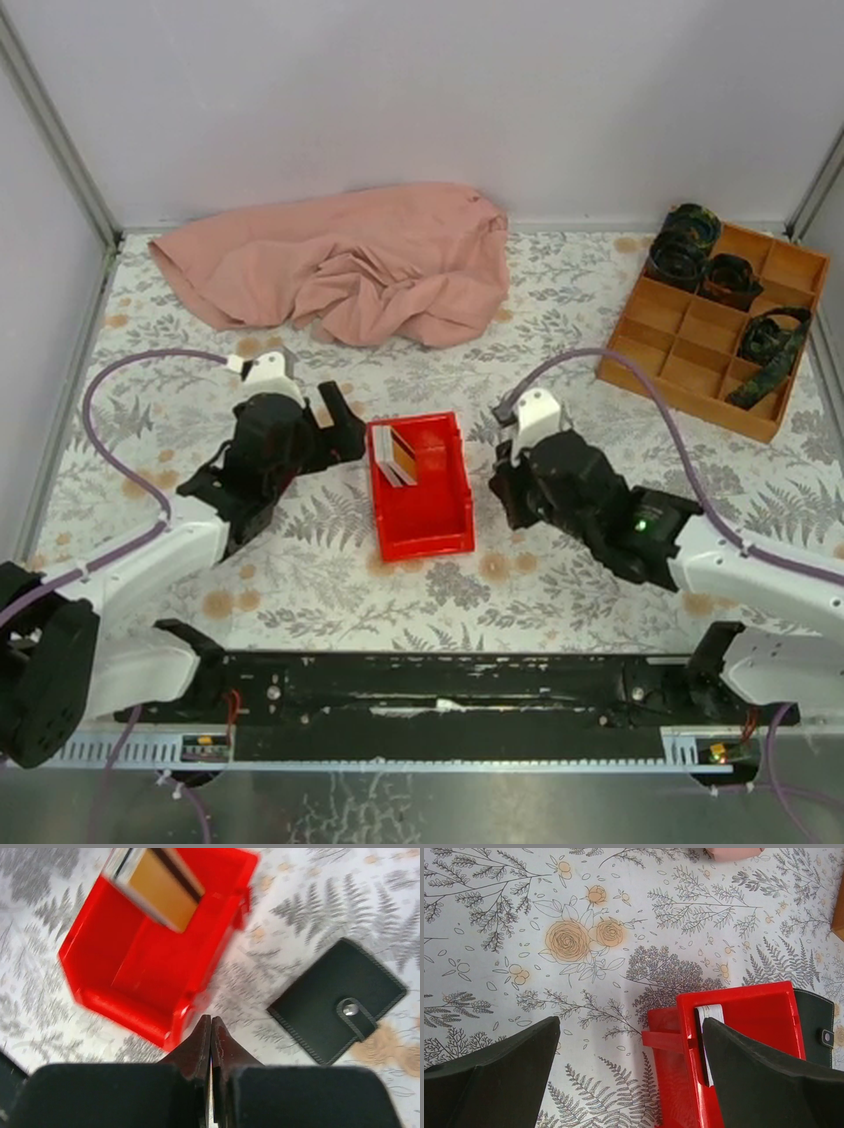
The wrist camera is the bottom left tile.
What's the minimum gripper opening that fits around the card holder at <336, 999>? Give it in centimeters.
That'd be about 10.5 cm.
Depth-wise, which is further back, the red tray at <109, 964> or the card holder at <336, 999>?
The red tray is more distant.
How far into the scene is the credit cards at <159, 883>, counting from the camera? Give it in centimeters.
Looks like 21.8 cm.
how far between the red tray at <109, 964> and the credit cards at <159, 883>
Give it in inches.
It comes to 4.0 in.
